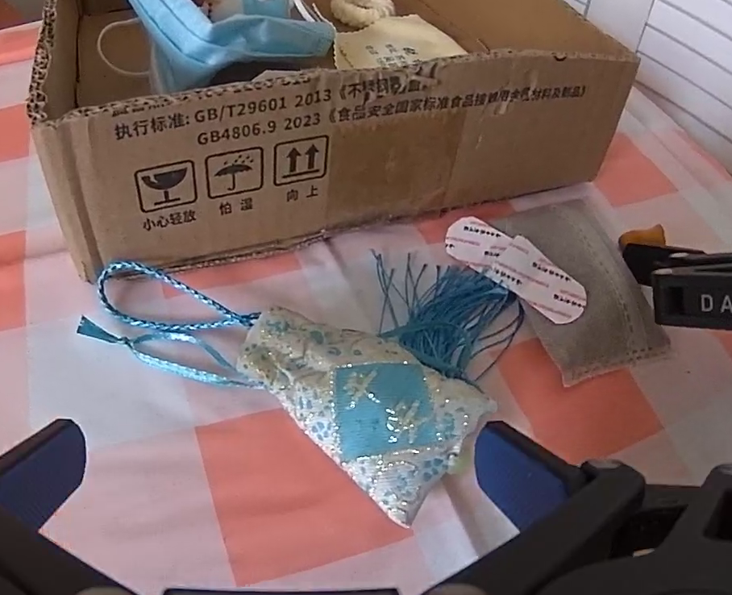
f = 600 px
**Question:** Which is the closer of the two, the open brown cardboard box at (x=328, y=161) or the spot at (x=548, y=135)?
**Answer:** the open brown cardboard box at (x=328, y=161)

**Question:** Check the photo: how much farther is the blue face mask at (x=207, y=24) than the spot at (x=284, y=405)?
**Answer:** 4.5 centimetres

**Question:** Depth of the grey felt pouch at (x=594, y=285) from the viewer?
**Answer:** 23.8 centimetres

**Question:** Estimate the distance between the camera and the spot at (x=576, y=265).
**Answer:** 24.3 centimetres

